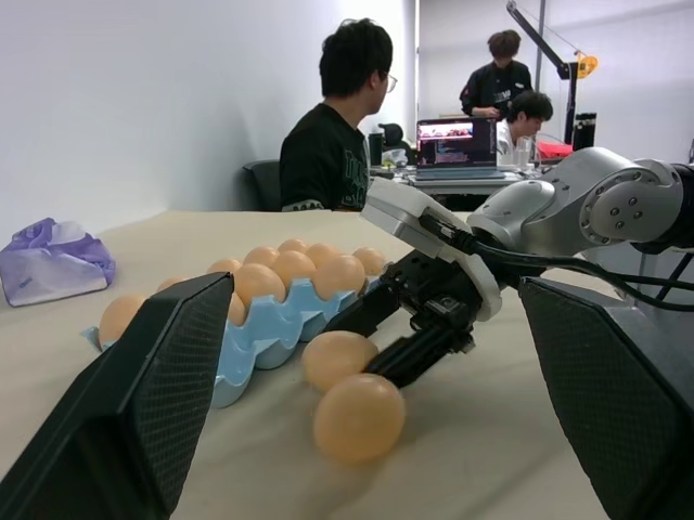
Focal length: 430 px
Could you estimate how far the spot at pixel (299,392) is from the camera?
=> Roughly 10.1 inches from the viewpoint.
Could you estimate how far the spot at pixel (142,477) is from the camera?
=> Roughly 2.5 inches from the viewpoint.
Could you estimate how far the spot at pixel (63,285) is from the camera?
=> Roughly 18.0 inches from the viewpoint.
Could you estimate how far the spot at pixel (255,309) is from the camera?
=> Roughly 11.4 inches from the viewpoint.
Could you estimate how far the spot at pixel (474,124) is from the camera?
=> Roughly 64.6 inches from the viewpoint.
